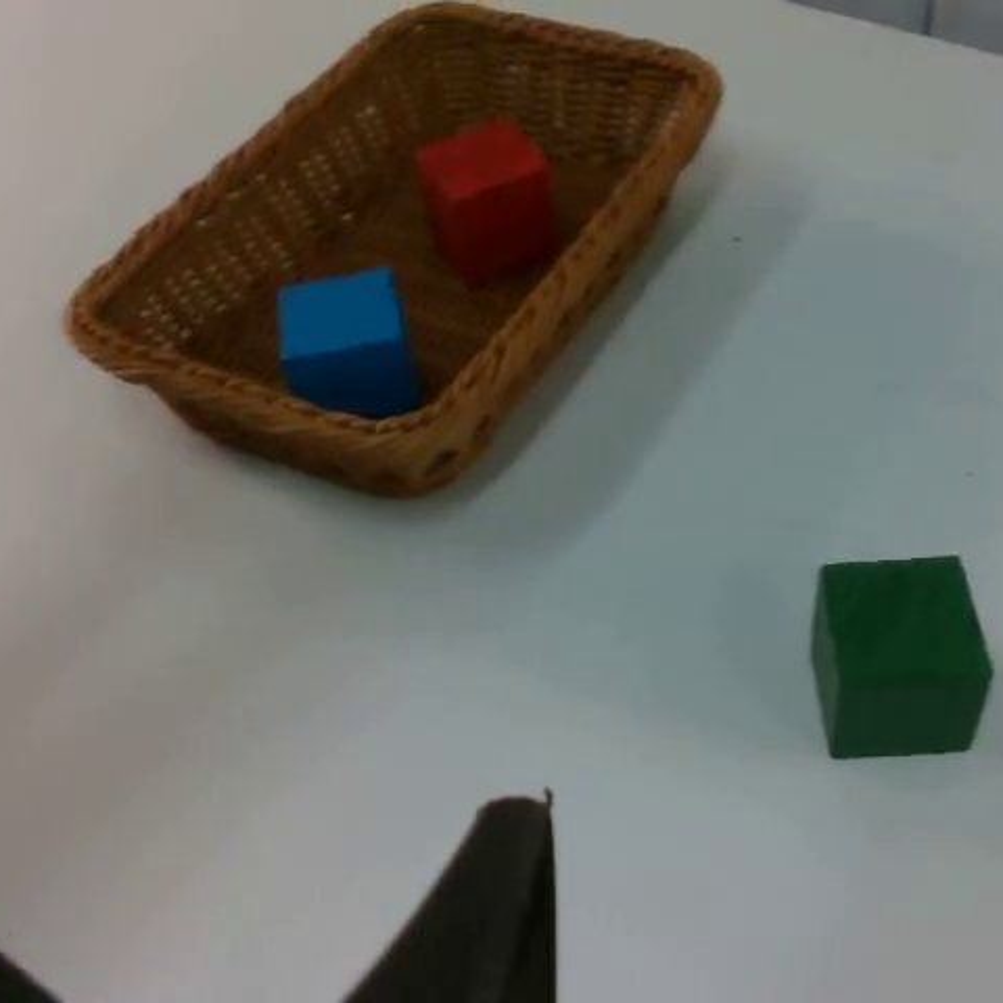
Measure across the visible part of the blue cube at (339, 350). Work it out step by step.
Actual size ≈ 5.0 cm
Endpoints: (282, 361), (407, 338)
Apparent size = √((407 − 282)² + (361 − 338)²) = 127 px
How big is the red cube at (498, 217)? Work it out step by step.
Actual size ≈ 6.6 cm
Endpoints: (470, 132), (516, 271)
Apparent size = √((516 − 470)² + (271 − 132)²) = 146 px
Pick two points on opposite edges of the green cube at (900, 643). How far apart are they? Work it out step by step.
Actual size ≈ 6.6 cm
Endpoints: (895, 560), (908, 754)
Apparent size = √((908 − 895)² + (754 − 560)²) = 194 px
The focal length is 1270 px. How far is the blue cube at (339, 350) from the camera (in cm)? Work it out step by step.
Depth = focal length × actual size / apparent size = 1270 × 5.0 / 127 = 50.0 cm
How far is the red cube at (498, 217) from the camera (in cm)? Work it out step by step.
Depth = focal length × actual size / apparent size = 1270 × 6.6 / 146 = 57.4 cm
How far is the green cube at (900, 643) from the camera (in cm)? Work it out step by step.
Depth = focal length × actual size / apparent size = 1270 × 6.6 / 194 = 43.2 cm
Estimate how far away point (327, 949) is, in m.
0.409
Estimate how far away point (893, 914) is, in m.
0.404
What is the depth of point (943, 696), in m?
0.411
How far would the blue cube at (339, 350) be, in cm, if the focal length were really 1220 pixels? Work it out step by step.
Depth = focal length × actual size / apparent size = 1220 × 5.0 / 127 = 48.0 cm
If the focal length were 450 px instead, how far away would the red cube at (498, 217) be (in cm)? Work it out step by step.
Depth = focal length × actual size / apparent size = 450 × 6.6 / 146 = 20.3 cm
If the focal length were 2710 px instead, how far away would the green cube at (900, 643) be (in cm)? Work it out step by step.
Depth = focal length × actual size / apparent size = 2710 × 6.6 / 194 = 92.2 cm
